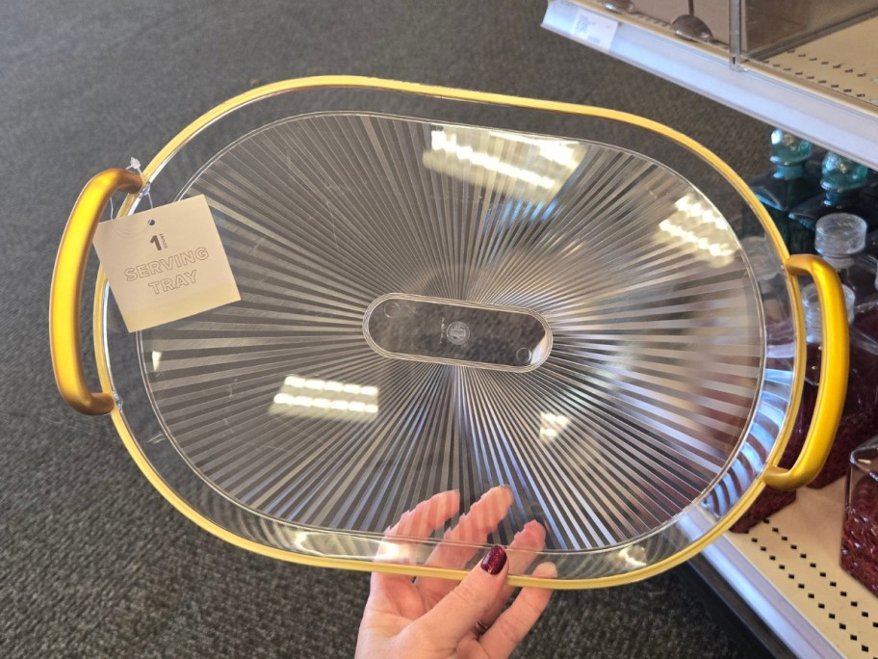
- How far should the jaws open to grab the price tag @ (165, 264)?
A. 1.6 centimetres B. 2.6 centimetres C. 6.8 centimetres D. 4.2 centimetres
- C
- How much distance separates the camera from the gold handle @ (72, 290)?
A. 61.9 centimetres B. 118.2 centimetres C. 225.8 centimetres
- A
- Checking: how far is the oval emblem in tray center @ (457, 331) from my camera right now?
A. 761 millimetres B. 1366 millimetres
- A
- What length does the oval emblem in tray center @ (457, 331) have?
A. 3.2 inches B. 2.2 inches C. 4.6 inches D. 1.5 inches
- C
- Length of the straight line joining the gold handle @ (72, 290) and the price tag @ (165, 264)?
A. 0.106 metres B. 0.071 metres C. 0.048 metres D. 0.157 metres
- B
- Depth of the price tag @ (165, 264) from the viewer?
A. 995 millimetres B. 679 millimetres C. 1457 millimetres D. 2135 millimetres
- B
